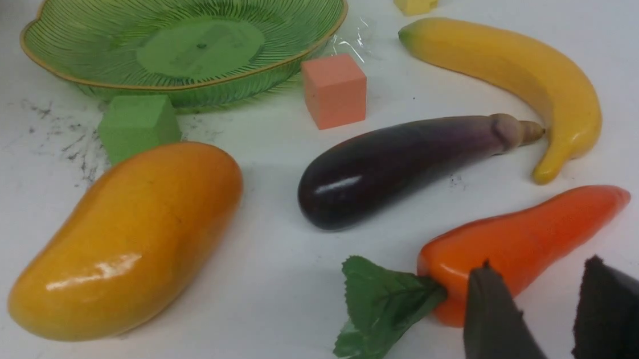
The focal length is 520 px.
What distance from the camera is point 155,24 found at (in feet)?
1.556

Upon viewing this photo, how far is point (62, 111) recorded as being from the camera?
1.279 feet

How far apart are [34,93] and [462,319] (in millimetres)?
360

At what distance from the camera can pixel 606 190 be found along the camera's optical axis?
274mm

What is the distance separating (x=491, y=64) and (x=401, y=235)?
0.159 metres

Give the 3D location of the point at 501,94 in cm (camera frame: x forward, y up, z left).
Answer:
(37.4, 6.3, -13.3)

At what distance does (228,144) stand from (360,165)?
0.390ft

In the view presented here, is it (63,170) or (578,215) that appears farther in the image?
(63,170)

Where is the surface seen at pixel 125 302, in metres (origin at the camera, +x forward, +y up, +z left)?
(0.220, -0.052, 0.081)

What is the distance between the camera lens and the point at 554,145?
0.303 meters

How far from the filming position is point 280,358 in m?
0.236

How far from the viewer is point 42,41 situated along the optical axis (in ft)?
1.297

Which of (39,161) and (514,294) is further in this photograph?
(39,161)

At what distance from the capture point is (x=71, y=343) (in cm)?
25.0

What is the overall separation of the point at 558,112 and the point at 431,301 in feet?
0.556

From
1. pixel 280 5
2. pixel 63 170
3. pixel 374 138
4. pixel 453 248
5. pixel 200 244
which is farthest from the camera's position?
pixel 280 5

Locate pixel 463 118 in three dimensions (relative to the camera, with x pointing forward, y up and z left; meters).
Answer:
(0.309, 0.037, -0.087)

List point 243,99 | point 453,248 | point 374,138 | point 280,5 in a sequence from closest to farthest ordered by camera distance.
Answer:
point 453,248, point 374,138, point 243,99, point 280,5

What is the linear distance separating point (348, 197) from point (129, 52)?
27.5 cm

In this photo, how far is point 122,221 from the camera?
229 millimetres

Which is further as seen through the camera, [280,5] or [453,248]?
[280,5]

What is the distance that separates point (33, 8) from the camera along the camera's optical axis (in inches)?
20.64
